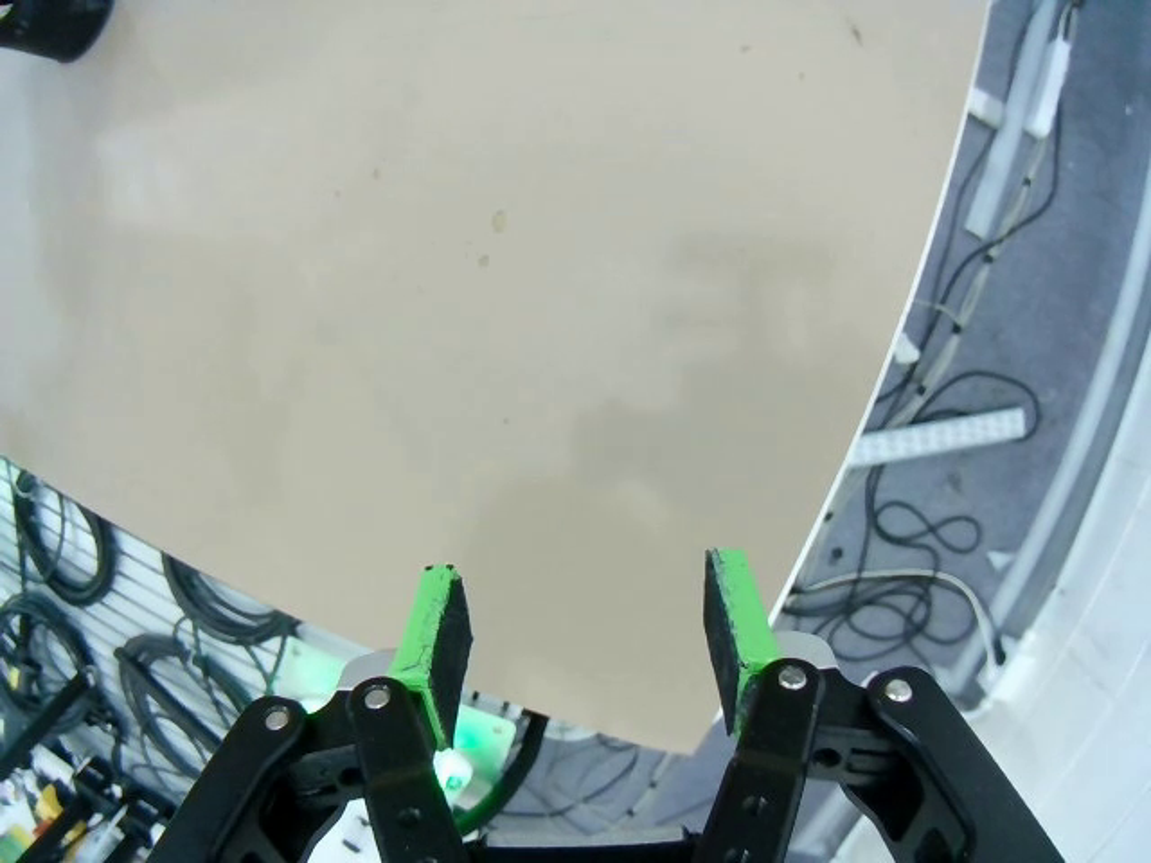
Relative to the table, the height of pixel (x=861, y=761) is 268 millimeters.
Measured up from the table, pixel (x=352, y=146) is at 0 millimeters.
